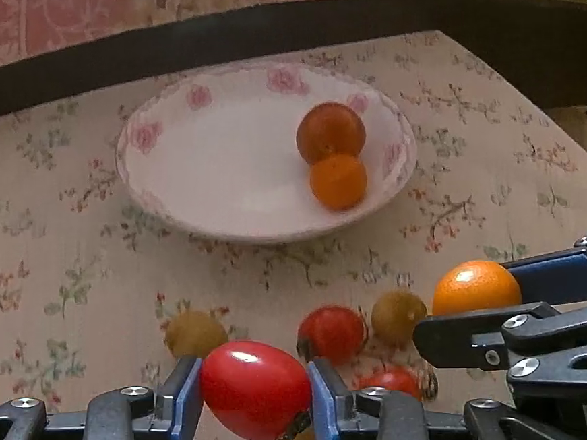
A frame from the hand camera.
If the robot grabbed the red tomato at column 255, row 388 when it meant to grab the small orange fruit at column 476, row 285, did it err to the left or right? left
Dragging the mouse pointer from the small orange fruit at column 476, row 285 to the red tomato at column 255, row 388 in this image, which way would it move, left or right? left
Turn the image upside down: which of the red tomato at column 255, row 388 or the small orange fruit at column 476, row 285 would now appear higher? the red tomato
